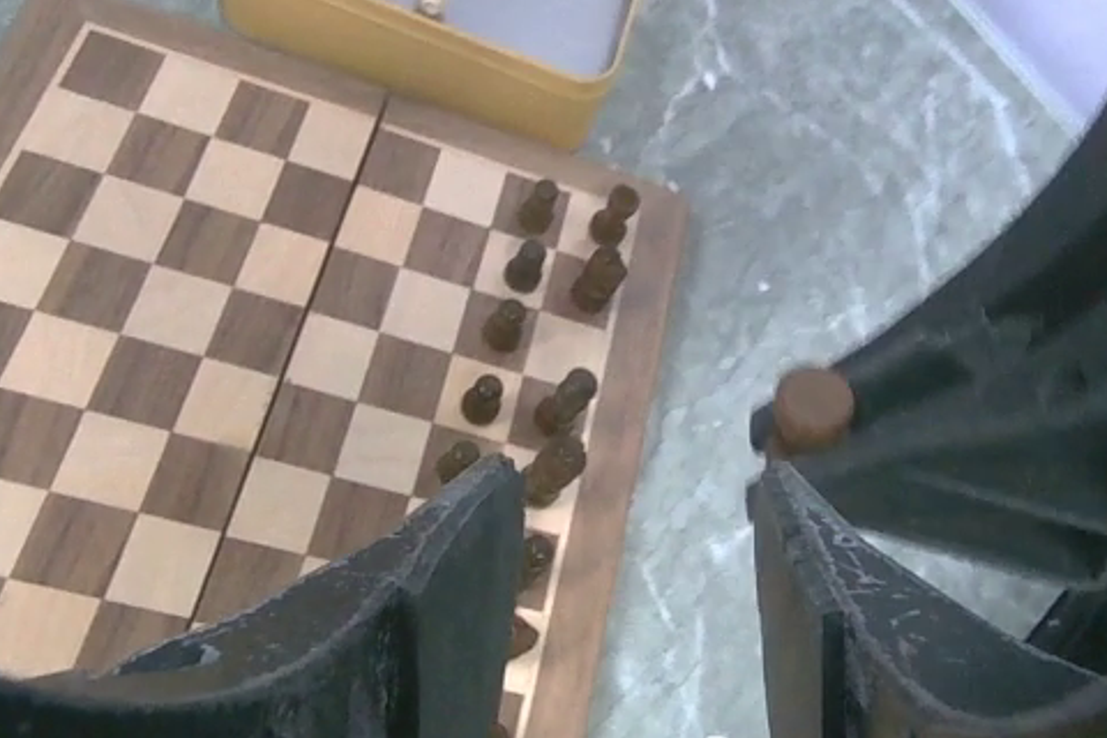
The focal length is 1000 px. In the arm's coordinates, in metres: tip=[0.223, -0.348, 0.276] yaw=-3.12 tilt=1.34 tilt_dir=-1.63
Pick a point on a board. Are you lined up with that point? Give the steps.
Board: pixel (121, 413)
Spot straight below the gripper: (440, 676)
Offset right in the image ≈ -0.123 m
Offset up in the image ≈ 0.082 m
Image right, in the arm's axes = (cos(yaw), sin(yaw)) = (cos(-3.12), sin(-3.12)) = (-1.000, -0.022)
Image up, in the arm's axes = (-sin(yaw), cos(yaw)) = (0.022, -1.000)
Move = offset right × image right + offset up × image up = -0.123 × (-1.000, -0.022) + 0.082 × (0.022, -1.000) = (0.125, -0.079) m
New position = tip + move = (0.223, -0.348) + (0.125, -0.079) = (0.348, -0.427) m
Length of the move = √(0.125² + (-0.079)²) = 0.148 m
Lined up (within 0.02 m)? 0.148 ≥ 0.02, so no
